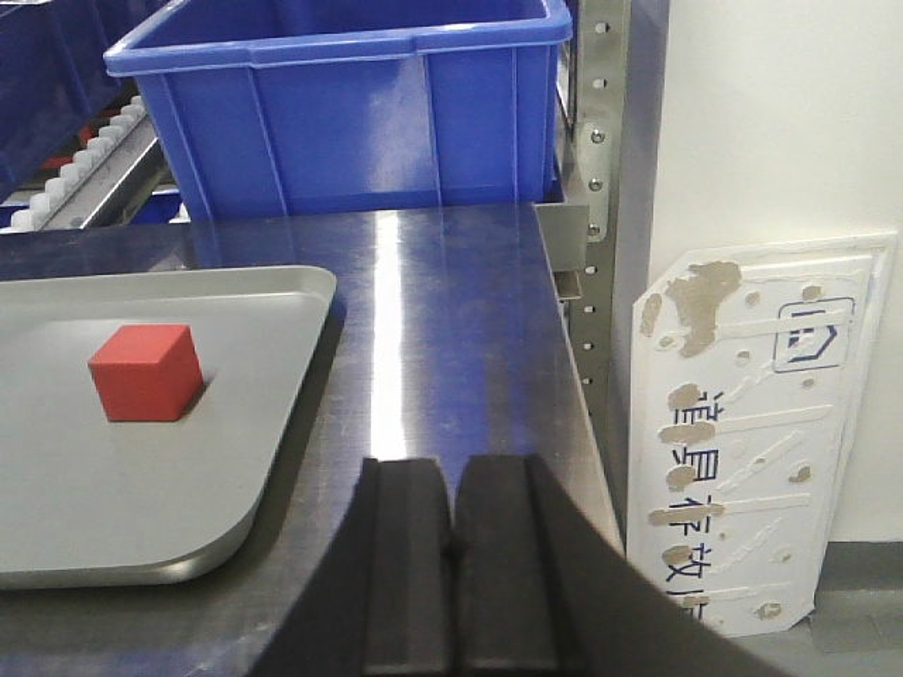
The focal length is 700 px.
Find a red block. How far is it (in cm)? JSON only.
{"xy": [143, 373], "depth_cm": 33.4}
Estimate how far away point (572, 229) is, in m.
0.618
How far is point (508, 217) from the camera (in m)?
0.548
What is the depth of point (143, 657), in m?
0.244
